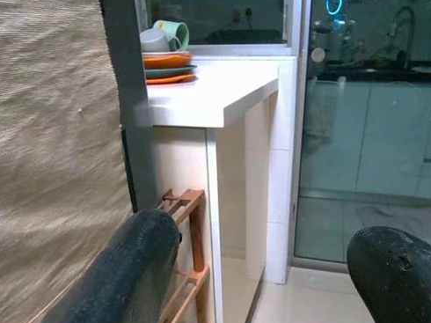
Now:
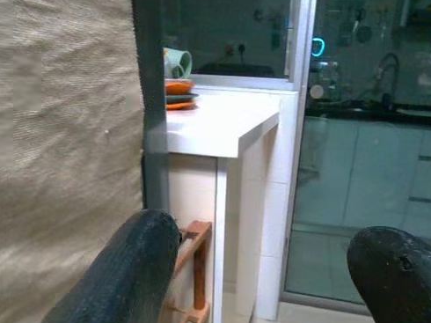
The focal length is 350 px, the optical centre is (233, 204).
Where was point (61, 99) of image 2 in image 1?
[30, 84]
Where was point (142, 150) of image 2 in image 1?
[121, 125]
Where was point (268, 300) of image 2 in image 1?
[277, 265]
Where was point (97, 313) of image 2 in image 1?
on the gripper
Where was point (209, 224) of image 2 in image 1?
[202, 192]
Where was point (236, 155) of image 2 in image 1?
[222, 125]
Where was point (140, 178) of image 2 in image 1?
[121, 150]
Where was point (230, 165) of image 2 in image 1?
[218, 134]
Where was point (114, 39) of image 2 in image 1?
[80, 24]
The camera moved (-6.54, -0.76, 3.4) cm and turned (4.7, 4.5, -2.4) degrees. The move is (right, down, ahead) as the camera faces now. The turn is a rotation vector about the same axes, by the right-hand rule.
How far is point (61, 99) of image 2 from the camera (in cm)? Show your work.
Match in image 1: (30, 84)
Lens distortion: small
Corrected for the turn = (30, 84) rotated by (-4.7, -4.5, 2.4) degrees = (2, 101)
Parallax in x = 2 - 61 = -59 px
Pixels from centre = 2 - 233 = -231 px
Depth = (focal length · move right - pixels from centre · move ahead) / parallax = (350 · (-6.54) - (-231) · 3.4) / (-59) = (-2289 - (-785.4)) / (-59) = -1503.6 / (-59) = 25.5 cm
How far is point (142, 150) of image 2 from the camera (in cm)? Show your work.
Match in image 1: (121, 125)
Lens distortion: small
Corrected for the turn = (121, 125) rotated by (-4.7, -4.5, 2.4) degrees = (95, 148)
Parallax in x = 95 - 142 = -47 px
Pixels from centre = 95 - 233 = -138 px
Depth = (focal length · move right - pixels from centre · move ahead) / parallax = (350 · (-6.54) - (-138) · 3.4) / (-47) = (-2289 - (-469.2)) / (-47) = -1819.8 / (-47) = 38.7 cm
